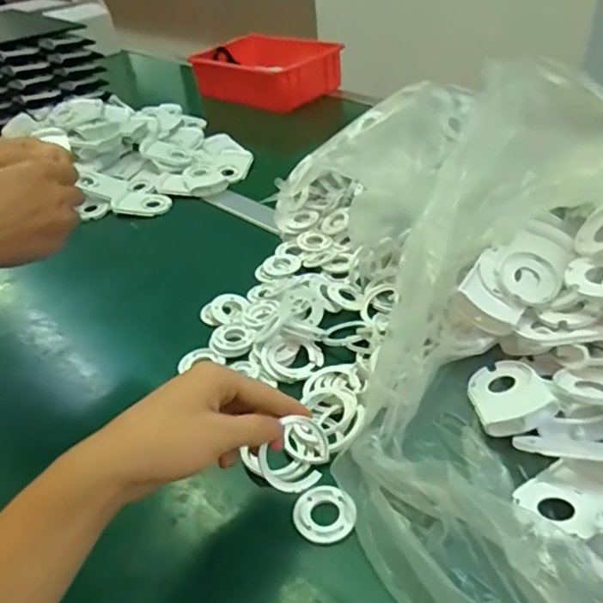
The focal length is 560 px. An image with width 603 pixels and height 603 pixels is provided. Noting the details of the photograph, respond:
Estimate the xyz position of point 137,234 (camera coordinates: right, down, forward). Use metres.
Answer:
(-0.234, -0.095, 0.808)

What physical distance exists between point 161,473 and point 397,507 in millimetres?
181

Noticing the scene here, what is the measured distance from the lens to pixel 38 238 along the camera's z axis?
1.425 feet

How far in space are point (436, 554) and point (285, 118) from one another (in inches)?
42.83

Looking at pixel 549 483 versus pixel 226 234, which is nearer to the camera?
pixel 549 483

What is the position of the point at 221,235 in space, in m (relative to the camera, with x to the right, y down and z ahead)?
(-0.126, -0.103, 0.886)

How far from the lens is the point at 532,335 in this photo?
0.49 meters

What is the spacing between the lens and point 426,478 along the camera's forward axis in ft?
1.29

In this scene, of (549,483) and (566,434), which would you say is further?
(566,434)

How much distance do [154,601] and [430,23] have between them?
69.24 inches

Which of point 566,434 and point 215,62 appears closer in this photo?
point 566,434

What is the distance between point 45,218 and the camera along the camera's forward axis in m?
0.43

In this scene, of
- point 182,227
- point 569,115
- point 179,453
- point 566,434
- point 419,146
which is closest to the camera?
point 179,453

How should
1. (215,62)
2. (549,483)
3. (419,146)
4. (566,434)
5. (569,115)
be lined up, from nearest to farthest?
(549,483), (566,434), (569,115), (419,146), (215,62)

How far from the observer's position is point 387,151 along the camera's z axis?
0.67m

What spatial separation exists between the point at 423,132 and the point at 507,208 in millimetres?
180

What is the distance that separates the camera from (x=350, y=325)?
56.9 cm

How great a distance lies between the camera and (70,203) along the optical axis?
45.5 centimetres

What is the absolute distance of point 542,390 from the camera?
449mm

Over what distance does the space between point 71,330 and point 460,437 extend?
0.43 metres

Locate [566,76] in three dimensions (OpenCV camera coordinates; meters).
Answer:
(0.265, -0.225, 0.564)

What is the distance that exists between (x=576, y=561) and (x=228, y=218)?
2.273ft

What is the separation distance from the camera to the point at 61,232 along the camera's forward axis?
45.2cm
